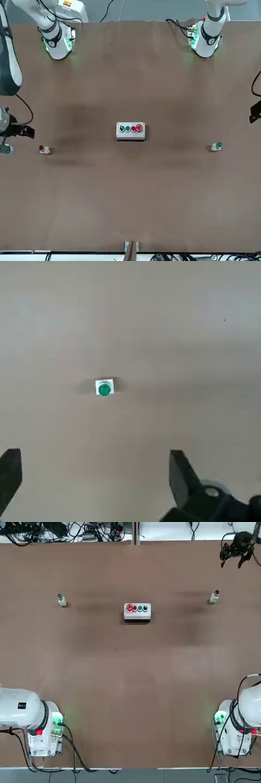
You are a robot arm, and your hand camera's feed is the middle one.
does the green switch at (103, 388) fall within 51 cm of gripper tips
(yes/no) Yes.
